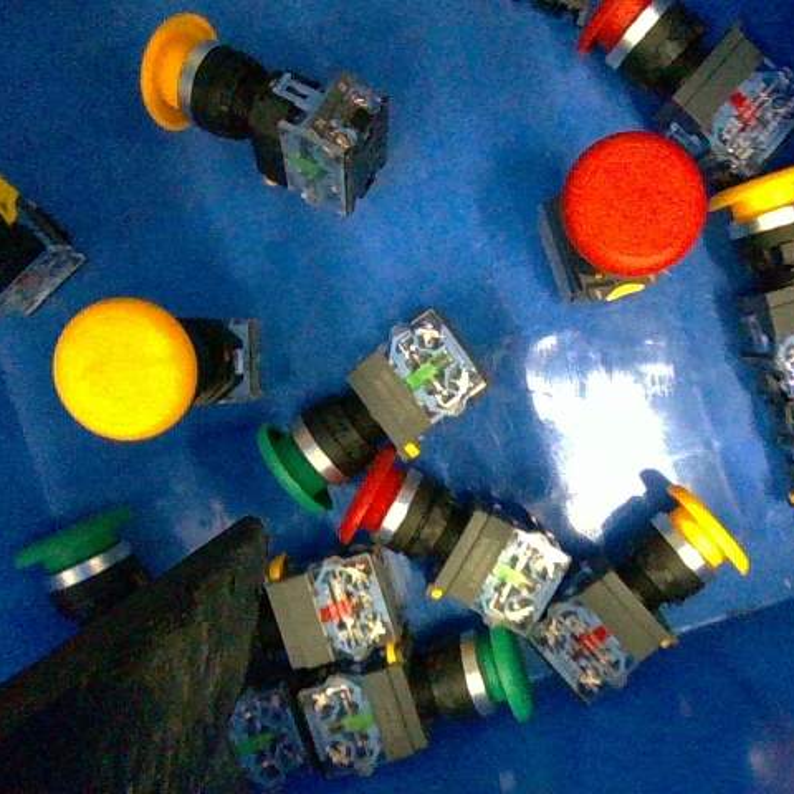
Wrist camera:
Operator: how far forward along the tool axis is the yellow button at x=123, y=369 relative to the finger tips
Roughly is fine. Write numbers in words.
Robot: eight centimetres
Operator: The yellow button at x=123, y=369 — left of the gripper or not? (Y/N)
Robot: Y
